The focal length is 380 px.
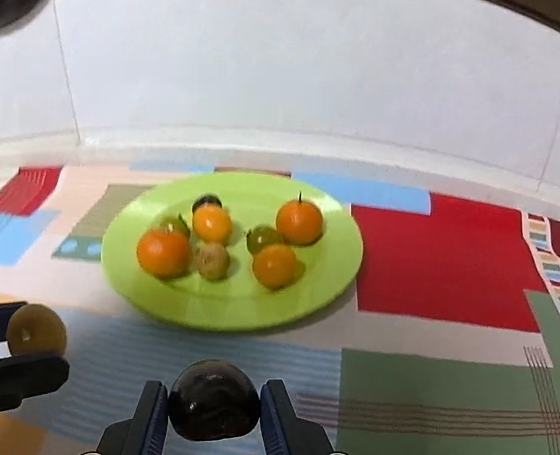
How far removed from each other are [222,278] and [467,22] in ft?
1.15

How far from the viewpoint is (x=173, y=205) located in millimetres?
353

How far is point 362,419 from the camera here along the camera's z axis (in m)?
0.20

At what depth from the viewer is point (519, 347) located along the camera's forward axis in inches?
9.66

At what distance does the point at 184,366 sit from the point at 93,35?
369 mm

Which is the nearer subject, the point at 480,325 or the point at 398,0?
the point at 480,325

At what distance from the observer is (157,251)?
26.2cm

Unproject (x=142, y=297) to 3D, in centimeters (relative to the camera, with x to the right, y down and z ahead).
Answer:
(-9.4, 4.7, 24.2)

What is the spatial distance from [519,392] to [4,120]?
0.65 meters

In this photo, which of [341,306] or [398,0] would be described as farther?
[398,0]

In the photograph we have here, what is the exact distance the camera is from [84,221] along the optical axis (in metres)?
0.35

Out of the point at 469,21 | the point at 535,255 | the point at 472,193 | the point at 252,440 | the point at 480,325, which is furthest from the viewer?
the point at 472,193

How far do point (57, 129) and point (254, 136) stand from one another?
26.0 centimetres

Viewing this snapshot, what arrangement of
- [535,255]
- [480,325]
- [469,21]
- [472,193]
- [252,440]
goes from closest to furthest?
[252,440]
[480,325]
[469,21]
[535,255]
[472,193]

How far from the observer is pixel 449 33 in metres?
0.32

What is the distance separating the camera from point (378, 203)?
1.272 ft

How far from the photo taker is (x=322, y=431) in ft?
0.28

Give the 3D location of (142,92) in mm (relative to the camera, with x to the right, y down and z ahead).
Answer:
(-148, -160, 391)

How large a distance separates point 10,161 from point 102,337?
1.233 feet

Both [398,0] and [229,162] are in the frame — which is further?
[229,162]

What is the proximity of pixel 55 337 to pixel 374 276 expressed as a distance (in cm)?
24.3

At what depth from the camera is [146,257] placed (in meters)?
0.26

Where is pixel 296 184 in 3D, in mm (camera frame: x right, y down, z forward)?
(18, -43, 382)
